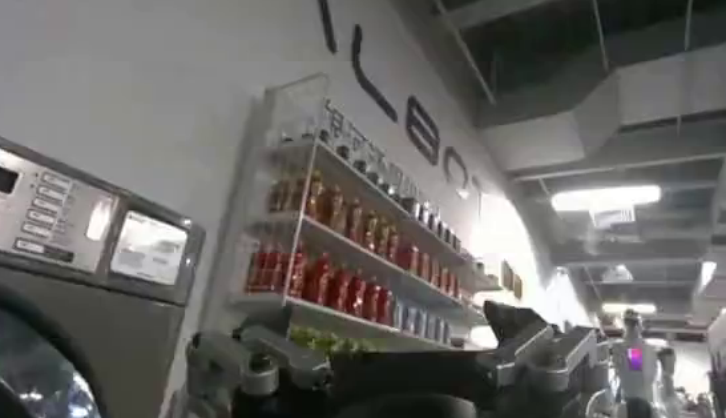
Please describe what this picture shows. The picture shows a tilted view of an indoor space with a grey front-loading machine on the left, wall-mounted shelves filled with rows of bottles or cans, large dark lettering on the wall, and parts of a mechanical gripper along the bottom edge.
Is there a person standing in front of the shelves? No, there is no person standing in front of the shelves.
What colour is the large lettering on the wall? Black or dark grey
Looking at this photo, what's the depth of point (x=138, y=64), in metres? Just the number. 1.59
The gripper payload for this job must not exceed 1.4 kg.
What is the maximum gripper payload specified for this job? The maximum gripper payload specified for this job is 1.4 kg.
